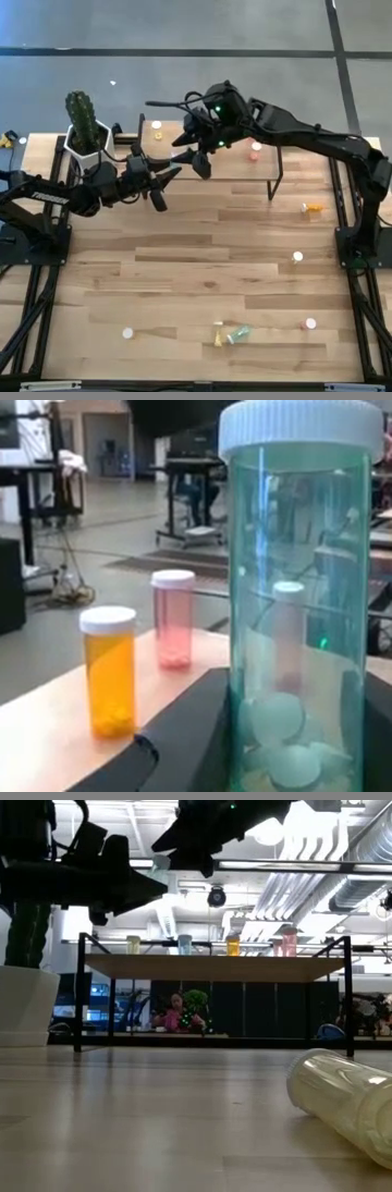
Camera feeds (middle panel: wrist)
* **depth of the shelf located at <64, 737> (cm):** 28
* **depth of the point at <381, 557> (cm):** 155
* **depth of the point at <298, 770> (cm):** 9
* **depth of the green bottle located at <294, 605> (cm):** 9
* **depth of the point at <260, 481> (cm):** 9
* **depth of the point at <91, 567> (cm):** 504
